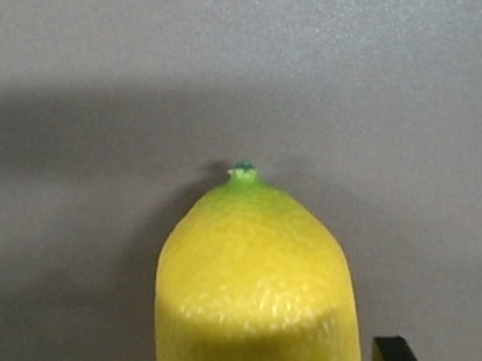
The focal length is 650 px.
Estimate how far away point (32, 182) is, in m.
0.210
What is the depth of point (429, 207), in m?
0.211
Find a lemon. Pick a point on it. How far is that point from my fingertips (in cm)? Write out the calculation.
Where the fingertips would meet: at (184, 348), depth ≈ 16.4 cm
Lemon: at (258, 331), depth ≈ 15.2 cm
Ahead = object depth - fingertip depth = 15.2 - 16.4 = -1.2 cm
Right of the fingertips ≈ 1.8 cm
Down from the fingertips ≈ -0.8 cm
Total distance = √(ahead² + right² + down²) = √((-1.2)² + 1.8² + (-0.8)²) = 2.3 cm
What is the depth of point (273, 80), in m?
0.207
